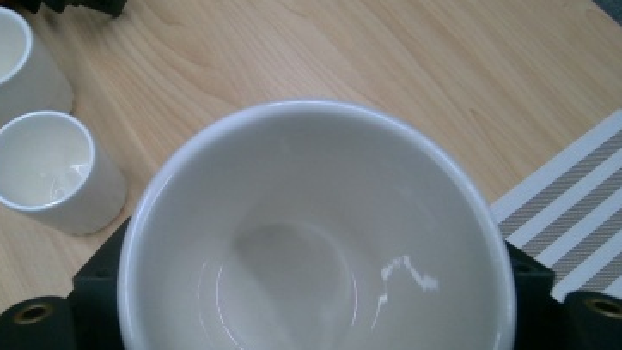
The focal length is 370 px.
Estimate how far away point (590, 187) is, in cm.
29.5
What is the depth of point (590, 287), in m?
0.270
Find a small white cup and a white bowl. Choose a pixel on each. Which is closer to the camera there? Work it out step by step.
Small white cup: at (52, 174), depth ≈ 25.6 cm
White bowl: at (317, 280), depth ≈ 10.1 cm
Comparison: 10.1 < 25.6
Closer to the camera: white bowl
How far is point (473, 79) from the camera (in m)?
0.321
